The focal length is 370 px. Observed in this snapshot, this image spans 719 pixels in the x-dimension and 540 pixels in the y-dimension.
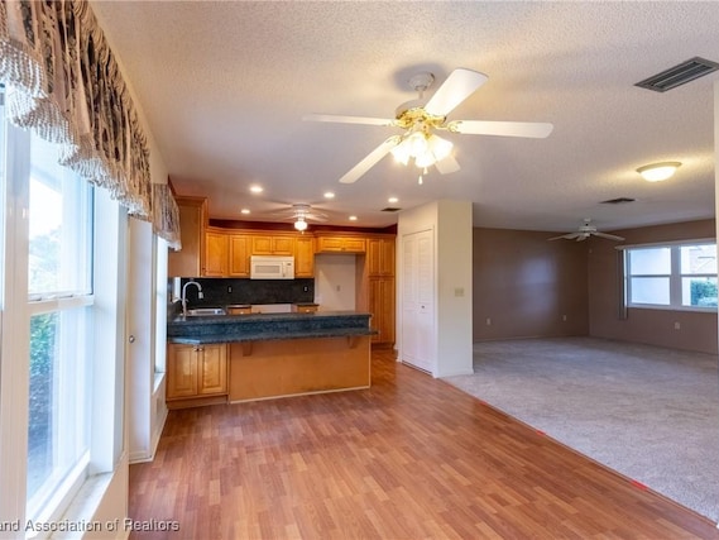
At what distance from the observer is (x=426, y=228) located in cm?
538

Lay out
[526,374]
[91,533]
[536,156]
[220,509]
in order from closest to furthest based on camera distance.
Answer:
[91,533], [220,509], [536,156], [526,374]

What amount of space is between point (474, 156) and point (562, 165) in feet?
3.05

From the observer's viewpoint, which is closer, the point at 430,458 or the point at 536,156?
the point at 430,458

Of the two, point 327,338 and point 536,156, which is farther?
point 327,338

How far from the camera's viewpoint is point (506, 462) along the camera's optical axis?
271 cm

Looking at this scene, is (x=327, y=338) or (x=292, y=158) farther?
(x=327, y=338)

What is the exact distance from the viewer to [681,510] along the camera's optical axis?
7.08ft

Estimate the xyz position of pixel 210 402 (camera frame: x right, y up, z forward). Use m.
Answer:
(-1.59, -1.41, 3.94)

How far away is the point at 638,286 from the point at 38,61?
9.83 meters

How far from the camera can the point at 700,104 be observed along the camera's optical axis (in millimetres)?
2319

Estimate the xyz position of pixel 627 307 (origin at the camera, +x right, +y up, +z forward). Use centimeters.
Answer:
(573, -81, 807)

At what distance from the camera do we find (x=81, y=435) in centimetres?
178

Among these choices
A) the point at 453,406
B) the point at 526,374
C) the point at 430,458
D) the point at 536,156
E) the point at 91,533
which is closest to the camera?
the point at 91,533

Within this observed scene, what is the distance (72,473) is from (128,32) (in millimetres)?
1976

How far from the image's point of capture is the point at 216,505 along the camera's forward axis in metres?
2.16

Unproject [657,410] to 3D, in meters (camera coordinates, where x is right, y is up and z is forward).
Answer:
(2.97, -1.40, 3.76)

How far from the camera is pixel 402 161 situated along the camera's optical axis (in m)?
2.17

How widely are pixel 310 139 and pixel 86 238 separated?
1.67m

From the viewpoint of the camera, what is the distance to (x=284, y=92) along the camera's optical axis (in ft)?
7.03

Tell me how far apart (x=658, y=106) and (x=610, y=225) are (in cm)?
630

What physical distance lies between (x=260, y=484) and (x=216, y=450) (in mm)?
677

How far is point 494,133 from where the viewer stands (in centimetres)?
198
